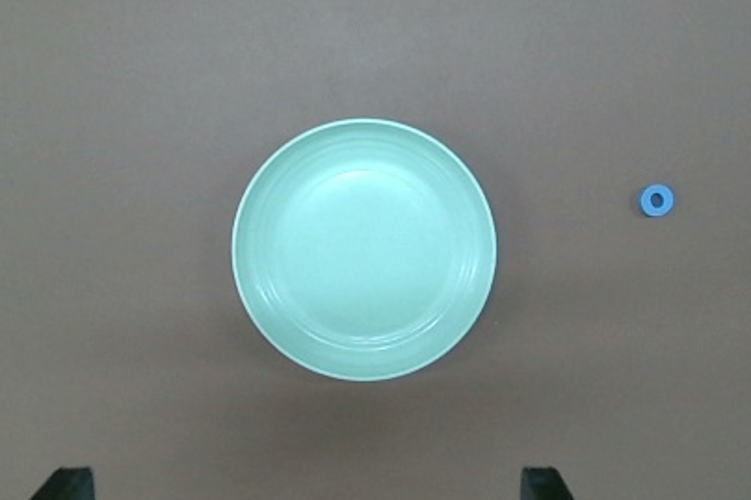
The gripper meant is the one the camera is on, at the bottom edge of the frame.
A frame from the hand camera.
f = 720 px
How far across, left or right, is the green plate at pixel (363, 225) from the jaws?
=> Right by 1.6 centimetres.
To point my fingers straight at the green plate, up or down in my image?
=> Up.
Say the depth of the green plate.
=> 55.8 centimetres.
